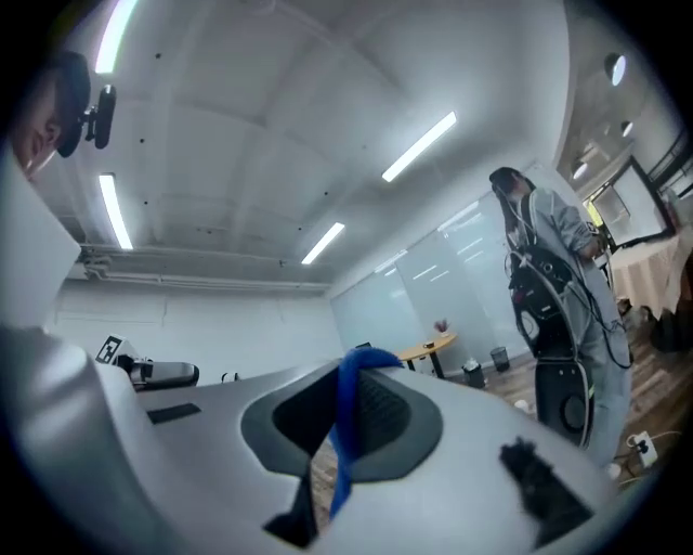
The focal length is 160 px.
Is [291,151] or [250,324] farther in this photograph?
[250,324]

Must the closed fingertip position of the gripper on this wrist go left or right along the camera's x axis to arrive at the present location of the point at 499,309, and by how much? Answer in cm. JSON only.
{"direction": "right", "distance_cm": 218.5}

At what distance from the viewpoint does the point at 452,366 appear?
7.447 feet

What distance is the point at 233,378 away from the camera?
2.042 meters

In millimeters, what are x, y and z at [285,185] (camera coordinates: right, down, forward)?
(-1127, -1650, 2539)

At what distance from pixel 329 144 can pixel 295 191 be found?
1.022m

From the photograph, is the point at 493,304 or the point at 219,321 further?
the point at 219,321

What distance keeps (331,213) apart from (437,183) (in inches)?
85.94

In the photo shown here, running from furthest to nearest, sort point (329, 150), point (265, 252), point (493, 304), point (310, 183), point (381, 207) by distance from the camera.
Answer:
point (265, 252)
point (381, 207)
point (310, 183)
point (329, 150)
point (493, 304)

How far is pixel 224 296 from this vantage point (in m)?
2.994

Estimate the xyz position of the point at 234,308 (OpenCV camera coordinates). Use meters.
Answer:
(-2.444, 0.617, 3.030)

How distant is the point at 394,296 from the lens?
3.131 m

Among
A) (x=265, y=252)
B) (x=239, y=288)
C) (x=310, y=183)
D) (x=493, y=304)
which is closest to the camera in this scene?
(x=493, y=304)

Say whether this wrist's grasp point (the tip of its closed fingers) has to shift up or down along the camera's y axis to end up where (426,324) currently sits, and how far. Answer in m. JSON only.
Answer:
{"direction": "down", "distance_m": 0.738}

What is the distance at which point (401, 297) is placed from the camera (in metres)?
3.029

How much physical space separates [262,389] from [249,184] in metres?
3.232

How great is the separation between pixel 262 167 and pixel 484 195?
3566 millimetres

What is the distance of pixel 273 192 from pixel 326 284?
2.578m

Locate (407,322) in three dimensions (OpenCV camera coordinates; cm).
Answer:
(109.3, 80.6, 290.0)

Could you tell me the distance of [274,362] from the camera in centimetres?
303.1

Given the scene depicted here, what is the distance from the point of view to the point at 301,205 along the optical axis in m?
3.004

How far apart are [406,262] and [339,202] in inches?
71.50

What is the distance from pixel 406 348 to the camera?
287.1 cm

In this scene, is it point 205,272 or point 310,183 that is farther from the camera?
point 205,272

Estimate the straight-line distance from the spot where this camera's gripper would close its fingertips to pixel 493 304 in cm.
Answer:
280.1

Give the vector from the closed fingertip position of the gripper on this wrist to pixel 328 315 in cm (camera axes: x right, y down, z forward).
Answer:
(-56.6, 96.6, 434.6)

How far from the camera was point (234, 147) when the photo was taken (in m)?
1.690
